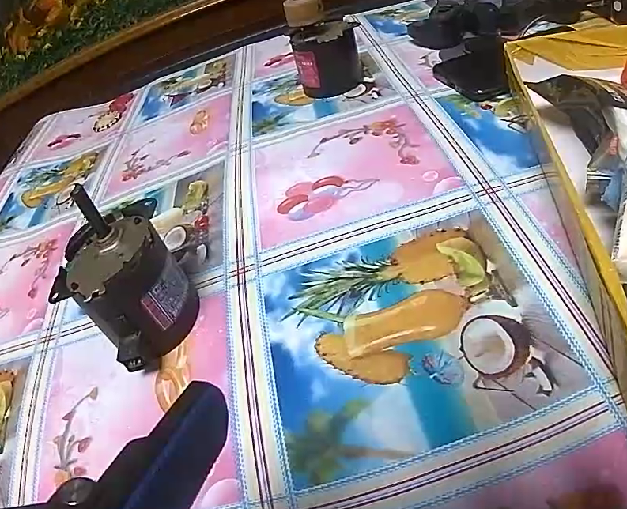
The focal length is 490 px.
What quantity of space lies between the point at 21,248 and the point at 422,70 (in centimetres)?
40.6

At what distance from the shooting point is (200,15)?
1.159m

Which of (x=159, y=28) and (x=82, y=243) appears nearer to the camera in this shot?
(x=82, y=243)

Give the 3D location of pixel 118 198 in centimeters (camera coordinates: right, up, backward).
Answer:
(-17.4, 4.6, -40.1)

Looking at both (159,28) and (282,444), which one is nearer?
(282,444)

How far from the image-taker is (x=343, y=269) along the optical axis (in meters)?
0.257

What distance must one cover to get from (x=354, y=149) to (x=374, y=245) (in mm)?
104

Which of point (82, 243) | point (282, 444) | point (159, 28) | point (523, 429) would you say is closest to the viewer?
point (523, 429)

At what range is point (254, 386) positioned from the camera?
220 millimetres

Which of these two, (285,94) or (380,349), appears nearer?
(380,349)

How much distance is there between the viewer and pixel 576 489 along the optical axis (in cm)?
14.0

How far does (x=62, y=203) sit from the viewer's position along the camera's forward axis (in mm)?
431

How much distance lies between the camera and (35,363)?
11.03 inches

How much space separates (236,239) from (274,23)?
108.8 centimetres

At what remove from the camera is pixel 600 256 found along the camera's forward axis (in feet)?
0.521

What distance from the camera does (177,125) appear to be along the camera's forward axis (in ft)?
1.574

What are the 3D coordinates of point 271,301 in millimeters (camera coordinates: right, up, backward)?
(-23, -25, -257)

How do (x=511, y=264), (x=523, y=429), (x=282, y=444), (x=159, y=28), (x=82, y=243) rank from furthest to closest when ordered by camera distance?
(x=159, y=28) → (x=82, y=243) → (x=511, y=264) → (x=282, y=444) → (x=523, y=429)

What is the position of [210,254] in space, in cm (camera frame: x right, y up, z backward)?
(-6.5, 0.0, -30.1)

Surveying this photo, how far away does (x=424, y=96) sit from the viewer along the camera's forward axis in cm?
37.7

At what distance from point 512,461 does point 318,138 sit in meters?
0.276

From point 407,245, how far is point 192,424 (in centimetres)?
18.2

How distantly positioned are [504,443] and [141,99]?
585mm
